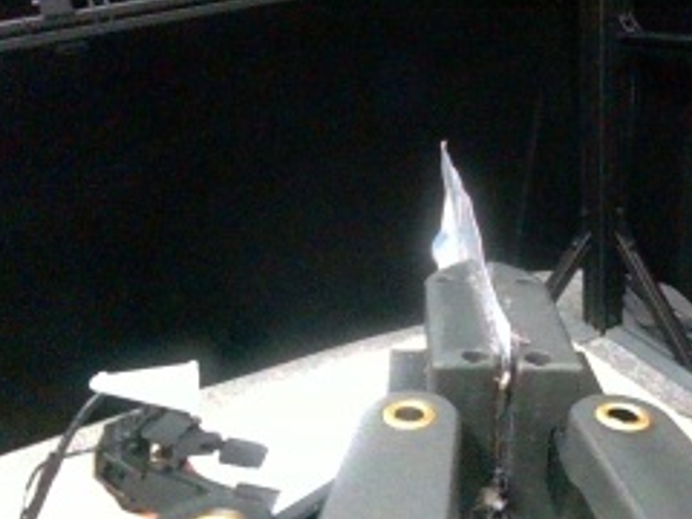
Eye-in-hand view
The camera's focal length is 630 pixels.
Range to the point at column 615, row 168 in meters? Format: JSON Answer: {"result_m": 1.47}
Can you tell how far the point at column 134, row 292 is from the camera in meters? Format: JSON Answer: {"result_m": 1.30}
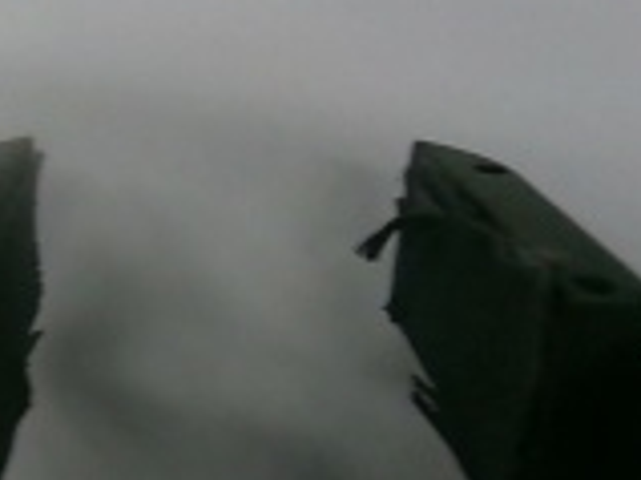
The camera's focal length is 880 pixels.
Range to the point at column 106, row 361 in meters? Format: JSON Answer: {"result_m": 0.12}
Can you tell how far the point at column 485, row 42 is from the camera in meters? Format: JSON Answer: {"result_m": 0.15}
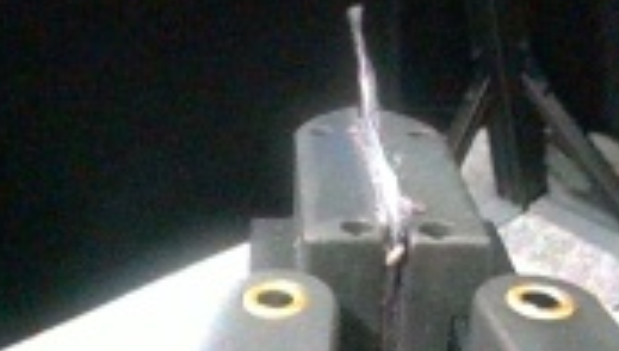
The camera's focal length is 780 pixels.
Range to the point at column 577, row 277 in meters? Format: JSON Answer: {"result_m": 1.40}
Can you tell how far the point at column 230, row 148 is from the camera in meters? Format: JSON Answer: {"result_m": 1.36}
